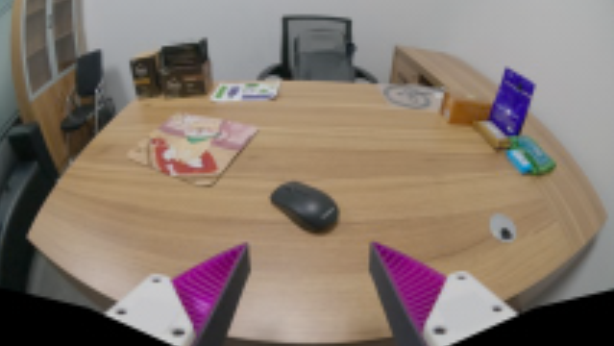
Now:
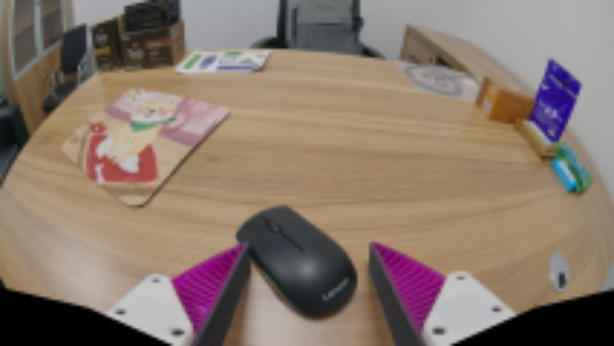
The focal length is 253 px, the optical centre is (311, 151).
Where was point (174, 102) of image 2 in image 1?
[216, 123]
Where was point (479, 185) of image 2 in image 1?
[428, 168]
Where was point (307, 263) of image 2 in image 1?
[312, 200]
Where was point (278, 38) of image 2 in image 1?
[282, 66]
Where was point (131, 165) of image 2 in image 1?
[196, 163]
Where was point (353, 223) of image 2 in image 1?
[338, 188]
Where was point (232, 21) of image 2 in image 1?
[239, 49]
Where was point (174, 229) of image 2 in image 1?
[234, 195]
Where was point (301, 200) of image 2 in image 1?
[308, 177]
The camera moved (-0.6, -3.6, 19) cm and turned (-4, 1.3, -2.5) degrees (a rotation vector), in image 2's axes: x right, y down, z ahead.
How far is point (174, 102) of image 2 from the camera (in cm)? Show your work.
Match in image 1: (216, 123)
Lens distortion: too large to triangulate
Depth by eye ≈ 36.9 cm
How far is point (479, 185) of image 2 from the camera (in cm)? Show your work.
Match in image 1: (428, 168)
Lens distortion: too large to triangulate
Depth by eye ≈ 28.6 cm
